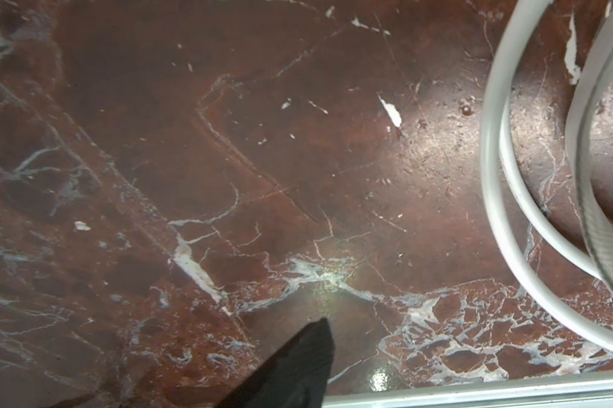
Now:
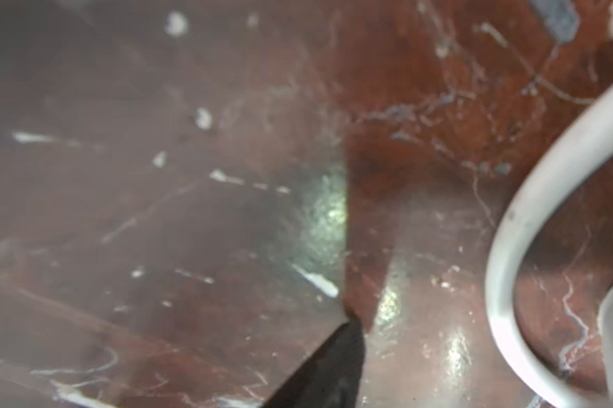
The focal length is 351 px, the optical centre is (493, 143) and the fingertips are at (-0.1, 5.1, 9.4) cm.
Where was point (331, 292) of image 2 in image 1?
[397, 122]
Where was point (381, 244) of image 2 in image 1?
[432, 76]
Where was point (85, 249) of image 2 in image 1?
[263, 84]
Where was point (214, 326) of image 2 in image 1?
[314, 162]
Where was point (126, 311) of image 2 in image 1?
[264, 145]
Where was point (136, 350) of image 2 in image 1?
[253, 191]
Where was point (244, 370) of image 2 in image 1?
[320, 217]
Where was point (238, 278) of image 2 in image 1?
[344, 109]
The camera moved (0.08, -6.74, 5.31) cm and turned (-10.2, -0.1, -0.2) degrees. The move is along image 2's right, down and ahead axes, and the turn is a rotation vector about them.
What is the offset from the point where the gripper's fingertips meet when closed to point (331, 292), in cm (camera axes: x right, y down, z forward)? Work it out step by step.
Match in image 1: (397, 122)
Lens distortion: small
Without the rotation = (397, 122) rotated by (10.2, 0.1, 0.2) degrees = (395, 58)
Parallax in y = 58 − 292 = -234 px
Pixels from centre = 58 − 143 = -85 px
Depth = (focal length × move down − pixels from centre × move ahead) / parallax = (351 × (-6.74) − (-85) × 5.31) / (-234) = (-2365.74 − (-451.35)) / (-234) = -1914.39 / (-234) = 8.2 cm
Right of the camera ≈ -3.8 cm
Down from the camera ≈ 3.3 cm
From the fingertips = (right, down, depth) − fingertips = (-3.8, 3.3, 8.2) − (-0.1, 5.1, 9.4) = (-3.7, -1.8, -1.2) cm
Would closing now pinch that exact spot? no
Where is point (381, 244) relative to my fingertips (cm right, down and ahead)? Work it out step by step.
Match in image 1: (432, 76)
Lens distortion: small
Without the rotation = (432, 76) rotated by (10.2, 0.1, 0.2) degrees = (430, 8)
Parallax in y = 8 − 244 = -236 px
Pixels from centre = 8 − 143 = -135 px
Depth = (focal length × move down − pixels from centre × move ahead) / parallax = (351 × (-6.74) − (-135) × 5.31) / (-236) = (-2365.74 − (-716.85)) / (-236) = -1648.89 / (-236) = 7.0 cm
Right of the camera = (x − centre x) × depth / focal length = (381 − 493) × 7.0 / 351 = -2.2 cm
Down from the camera = (y − centre y) × depth / focal length = (244 − 143) × 7.0 / 351 = 2.0 cm
From the fingertips = (right, down, depth) − fingertips = (-2.2, 2.0, 7.0) − (-0.1, 5.1, 9.4) = (-2.1, -3.1, -2.4) cm
Would closing now pinch that exact spot? no
